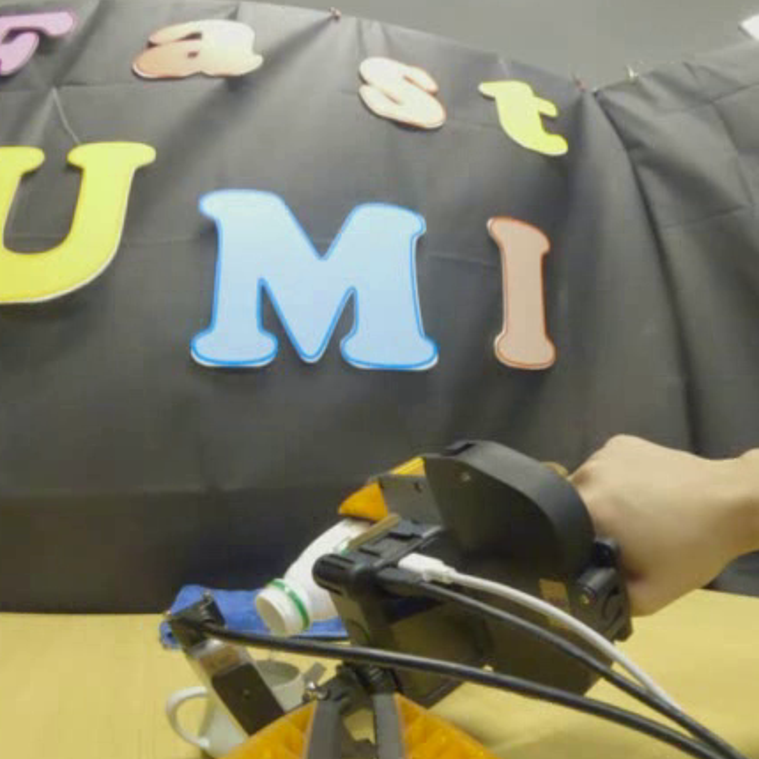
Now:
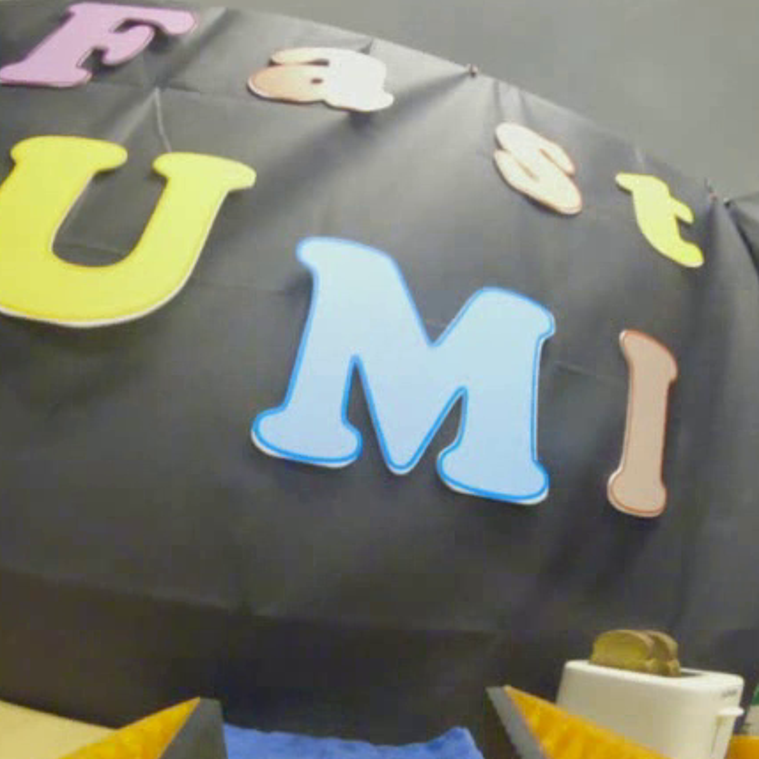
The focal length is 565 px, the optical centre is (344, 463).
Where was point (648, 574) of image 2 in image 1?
[549, 414]
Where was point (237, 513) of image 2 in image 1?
[195, 416]
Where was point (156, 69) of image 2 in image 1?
[48, 71]
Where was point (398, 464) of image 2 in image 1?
[310, 355]
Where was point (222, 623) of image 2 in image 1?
[202, 501]
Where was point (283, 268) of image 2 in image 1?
[191, 220]
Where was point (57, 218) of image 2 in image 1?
[0, 219]
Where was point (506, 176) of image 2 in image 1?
[372, 106]
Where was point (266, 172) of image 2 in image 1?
[163, 145]
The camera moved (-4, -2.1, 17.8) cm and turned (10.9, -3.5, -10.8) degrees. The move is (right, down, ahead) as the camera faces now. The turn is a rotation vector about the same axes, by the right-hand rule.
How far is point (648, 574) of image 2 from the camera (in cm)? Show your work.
Match in image 1: (549, 414)
Lens distortion: too large to triangulate
Estimated depth ≈ 71.8 cm
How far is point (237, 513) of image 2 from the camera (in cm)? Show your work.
Match in image 1: (195, 416)
Lens distortion: too large to triangulate
Estimated depth ≈ 56.9 cm
